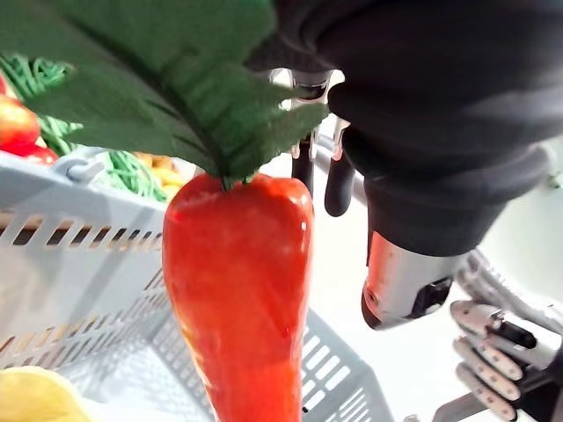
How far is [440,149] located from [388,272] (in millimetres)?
70

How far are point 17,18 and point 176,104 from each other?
42 mm

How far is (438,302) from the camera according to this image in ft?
0.46

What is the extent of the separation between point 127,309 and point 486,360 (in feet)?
1.00

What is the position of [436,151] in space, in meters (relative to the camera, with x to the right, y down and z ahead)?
(0.044, -0.020, 0.080)

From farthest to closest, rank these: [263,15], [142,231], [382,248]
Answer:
[142,231]
[382,248]
[263,15]

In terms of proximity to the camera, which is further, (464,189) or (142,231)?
(142,231)

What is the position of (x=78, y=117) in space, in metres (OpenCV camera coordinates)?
(-0.079, -0.038, 0.100)

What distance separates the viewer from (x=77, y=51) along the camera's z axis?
7.4 centimetres

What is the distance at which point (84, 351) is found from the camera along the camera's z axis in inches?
10.19

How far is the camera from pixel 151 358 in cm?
33.7

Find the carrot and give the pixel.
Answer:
[238, 291]

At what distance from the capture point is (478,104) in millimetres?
69

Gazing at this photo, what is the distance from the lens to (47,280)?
0.17 metres

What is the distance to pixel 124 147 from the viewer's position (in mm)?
110

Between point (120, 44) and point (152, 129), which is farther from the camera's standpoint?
point (152, 129)

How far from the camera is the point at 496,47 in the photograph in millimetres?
59
